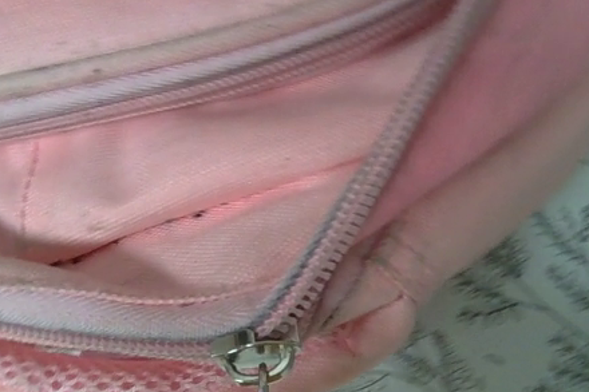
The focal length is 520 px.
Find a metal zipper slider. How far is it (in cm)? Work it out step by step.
Position in the image: (242, 355)
Edge pixels: (212, 357), (295, 357)
Span in the image = 295 - 212 = 83 px
True span ≈ 1.7 cm
Depth = focal length · true span / span in the image = 520 · 1.7 / 83 = 10.7 cm
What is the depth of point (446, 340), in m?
0.15
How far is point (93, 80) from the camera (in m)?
0.12
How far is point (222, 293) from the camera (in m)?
0.11
